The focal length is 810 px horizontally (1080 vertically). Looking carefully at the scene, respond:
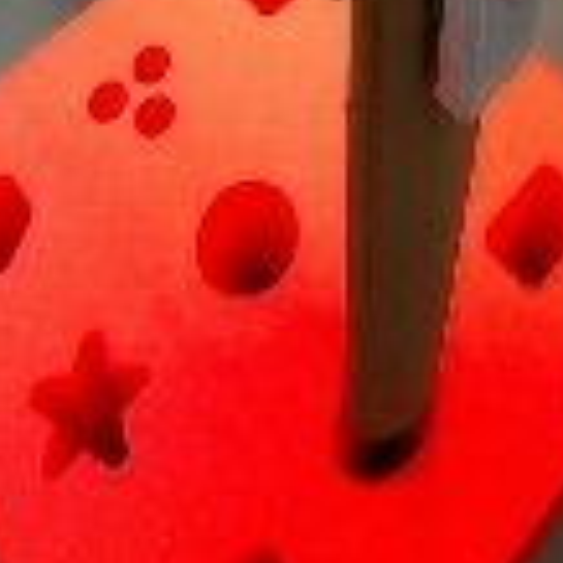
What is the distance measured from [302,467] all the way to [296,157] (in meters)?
0.088

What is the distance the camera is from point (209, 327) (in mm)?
273

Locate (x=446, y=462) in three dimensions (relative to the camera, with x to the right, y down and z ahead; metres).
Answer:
(0.050, 0.041, 0.247)

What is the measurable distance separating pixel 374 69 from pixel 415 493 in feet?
0.434

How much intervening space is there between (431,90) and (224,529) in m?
0.140

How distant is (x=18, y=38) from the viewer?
1.321 ft

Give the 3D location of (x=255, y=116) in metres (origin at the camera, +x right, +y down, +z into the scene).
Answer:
(-0.009, -0.047, 0.304)

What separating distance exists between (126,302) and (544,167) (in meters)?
0.151

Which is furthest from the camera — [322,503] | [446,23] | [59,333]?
[59,333]

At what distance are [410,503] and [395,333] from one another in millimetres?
63

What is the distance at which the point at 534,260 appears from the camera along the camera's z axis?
0.309 metres

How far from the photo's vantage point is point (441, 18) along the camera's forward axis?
126 mm

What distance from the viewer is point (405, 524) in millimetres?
241

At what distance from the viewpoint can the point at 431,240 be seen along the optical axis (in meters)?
0.172

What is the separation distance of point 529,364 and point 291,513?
0.270 ft

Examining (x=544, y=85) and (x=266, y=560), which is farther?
(x=544, y=85)

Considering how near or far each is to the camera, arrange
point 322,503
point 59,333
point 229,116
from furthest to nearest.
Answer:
1. point 229,116
2. point 59,333
3. point 322,503

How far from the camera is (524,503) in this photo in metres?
0.239

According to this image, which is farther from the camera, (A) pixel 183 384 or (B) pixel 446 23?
(A) pixel 183 384

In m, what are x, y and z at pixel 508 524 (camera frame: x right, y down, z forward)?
(0.067, 0.053, 0.237)

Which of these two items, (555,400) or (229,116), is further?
(229,116)

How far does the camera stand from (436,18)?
0.128 meters

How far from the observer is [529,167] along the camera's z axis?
28.2cm
